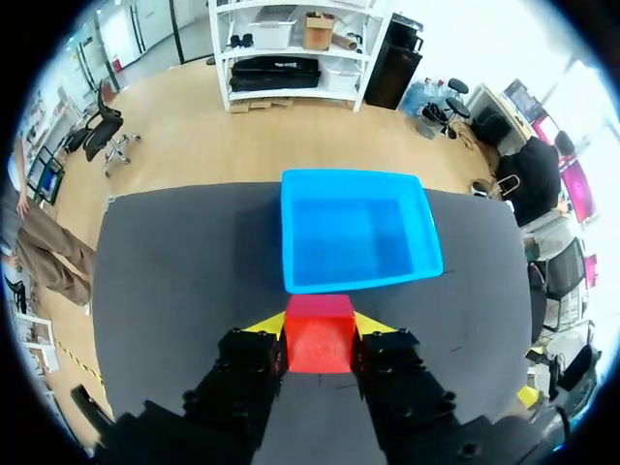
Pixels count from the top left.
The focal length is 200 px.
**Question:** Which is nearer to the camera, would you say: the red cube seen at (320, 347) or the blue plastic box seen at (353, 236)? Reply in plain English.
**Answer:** The red cube, it seems.

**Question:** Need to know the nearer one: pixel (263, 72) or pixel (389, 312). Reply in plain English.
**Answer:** Pixel (389, 312) is nearer the lens.

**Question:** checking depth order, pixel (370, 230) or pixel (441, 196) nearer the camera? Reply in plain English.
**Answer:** The nearer one is pixel (370, 230).

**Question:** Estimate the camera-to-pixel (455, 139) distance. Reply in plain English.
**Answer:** About 1671 mm from the camera.

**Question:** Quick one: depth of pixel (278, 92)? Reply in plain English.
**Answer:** 1275 mm, roughly.

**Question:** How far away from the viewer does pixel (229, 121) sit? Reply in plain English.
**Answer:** Roughly 1304 mm from the viewpoint.

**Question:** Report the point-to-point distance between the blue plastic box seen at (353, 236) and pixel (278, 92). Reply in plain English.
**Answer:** roughly 1516 mm

